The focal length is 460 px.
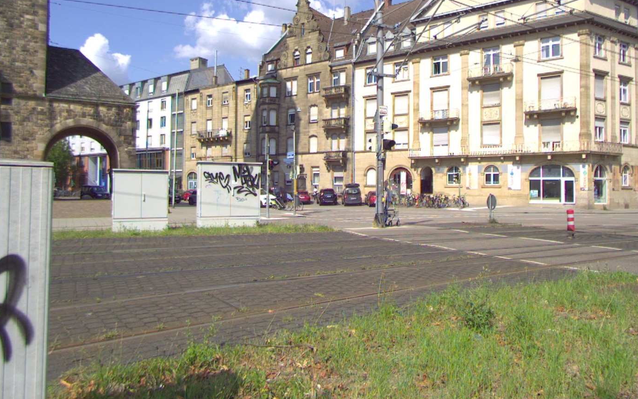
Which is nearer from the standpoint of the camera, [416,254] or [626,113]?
[416,254]

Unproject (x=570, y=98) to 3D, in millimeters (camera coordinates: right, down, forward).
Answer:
(21451, -8261, 38650)

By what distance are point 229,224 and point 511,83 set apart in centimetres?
3585

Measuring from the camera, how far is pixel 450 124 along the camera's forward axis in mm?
45149

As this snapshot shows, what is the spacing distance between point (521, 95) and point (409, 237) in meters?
34.4

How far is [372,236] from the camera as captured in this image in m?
12.4

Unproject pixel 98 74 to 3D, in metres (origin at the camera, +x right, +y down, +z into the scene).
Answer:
(-15.25, -8.28, 30.99)

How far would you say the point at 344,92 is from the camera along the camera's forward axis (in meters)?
51.7

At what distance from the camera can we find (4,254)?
8.96m

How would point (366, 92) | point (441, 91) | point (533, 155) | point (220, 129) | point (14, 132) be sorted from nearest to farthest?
point (14, 132), point (533, 155), point (441, 91), point (366, 92), point (220, 129)

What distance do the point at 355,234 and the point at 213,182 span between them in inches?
193

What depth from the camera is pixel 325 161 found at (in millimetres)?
53154

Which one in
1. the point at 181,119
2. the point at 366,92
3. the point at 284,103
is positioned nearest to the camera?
the point at 366,92

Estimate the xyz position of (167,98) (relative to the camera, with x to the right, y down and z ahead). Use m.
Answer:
(-24.14, -15.51, 71.50)

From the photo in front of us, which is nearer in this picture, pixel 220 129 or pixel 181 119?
pixel 220 129

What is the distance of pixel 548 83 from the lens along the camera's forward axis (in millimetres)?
40079

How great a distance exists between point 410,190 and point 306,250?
34849mm

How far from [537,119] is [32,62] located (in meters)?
39.5

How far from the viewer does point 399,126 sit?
1910 inches

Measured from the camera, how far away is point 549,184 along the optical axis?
45181 mm

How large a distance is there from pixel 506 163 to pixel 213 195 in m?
34.6

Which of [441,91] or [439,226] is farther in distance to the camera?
[441,91]

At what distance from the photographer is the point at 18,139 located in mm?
27464
